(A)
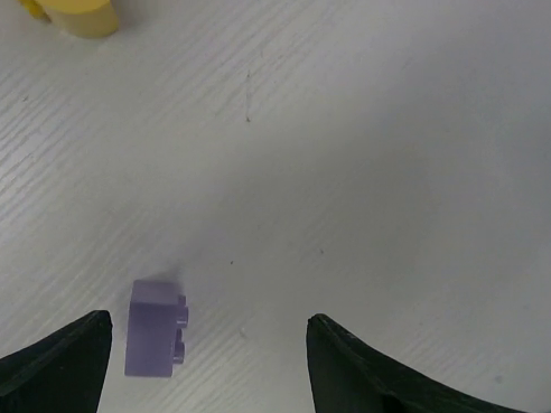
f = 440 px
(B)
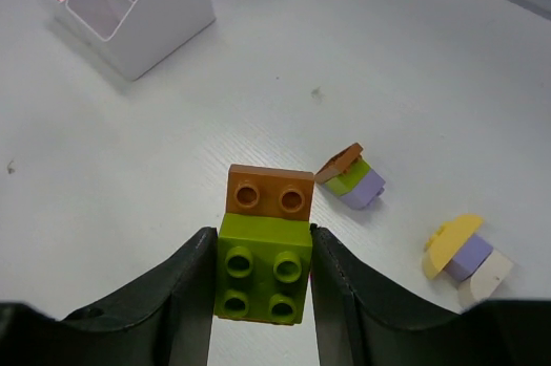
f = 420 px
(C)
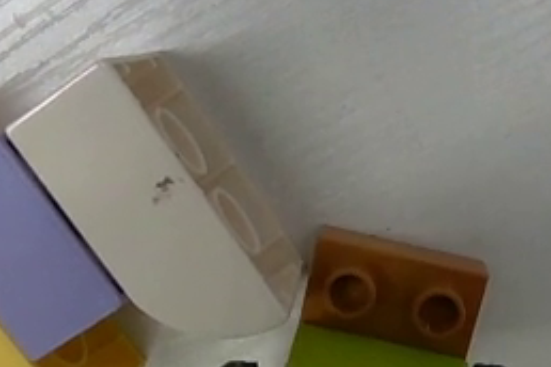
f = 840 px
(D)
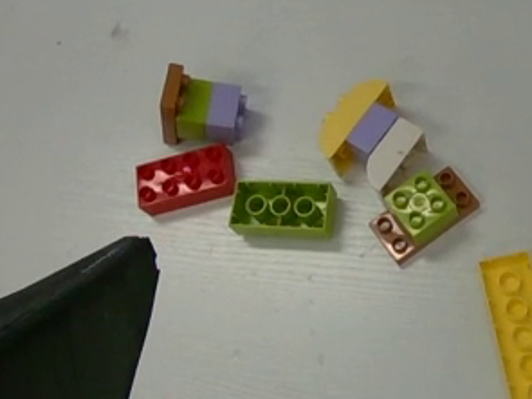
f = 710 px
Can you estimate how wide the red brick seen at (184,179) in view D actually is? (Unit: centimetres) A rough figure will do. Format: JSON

{"result_cm": 4}

